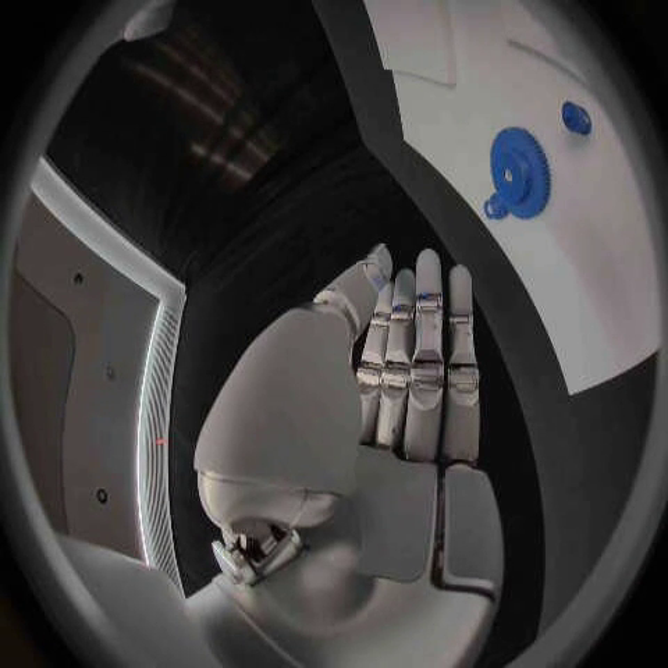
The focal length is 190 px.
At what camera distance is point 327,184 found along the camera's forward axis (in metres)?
1.021

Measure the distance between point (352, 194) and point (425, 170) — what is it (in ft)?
2.615

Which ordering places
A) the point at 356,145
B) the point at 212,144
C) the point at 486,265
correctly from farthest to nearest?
1. the point at 356,145
2. the point at 212,144
3. the point at 486,265

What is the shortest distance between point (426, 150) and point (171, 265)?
5.920ft

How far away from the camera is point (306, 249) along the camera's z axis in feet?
3.139

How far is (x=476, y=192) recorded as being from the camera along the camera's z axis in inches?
5.93

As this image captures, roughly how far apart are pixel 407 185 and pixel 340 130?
932mm

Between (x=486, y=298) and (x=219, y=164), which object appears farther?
(x=219, y=164)

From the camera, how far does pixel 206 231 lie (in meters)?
1.143

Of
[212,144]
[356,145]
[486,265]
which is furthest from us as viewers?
[356,145]

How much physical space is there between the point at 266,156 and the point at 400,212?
33.54 inches

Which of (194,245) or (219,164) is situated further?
(194,245)

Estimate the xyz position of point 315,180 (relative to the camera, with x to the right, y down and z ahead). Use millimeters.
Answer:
(-140, -794, 1070)

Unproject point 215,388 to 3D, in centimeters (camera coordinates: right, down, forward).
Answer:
(-73.5, 26.6, 98.8)

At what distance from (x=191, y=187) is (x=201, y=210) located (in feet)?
0.528

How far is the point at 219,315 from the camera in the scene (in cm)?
111.2

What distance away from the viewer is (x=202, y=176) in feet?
2.827

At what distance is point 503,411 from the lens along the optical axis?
12.93 inches

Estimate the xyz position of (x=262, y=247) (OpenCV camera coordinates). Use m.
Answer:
(-0.469, -0.439, 1.096)

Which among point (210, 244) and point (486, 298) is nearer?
point (486, 298)

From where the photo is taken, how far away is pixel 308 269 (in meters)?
0.925

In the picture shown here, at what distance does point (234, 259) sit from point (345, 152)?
961 millimetres

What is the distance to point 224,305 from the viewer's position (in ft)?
3.648
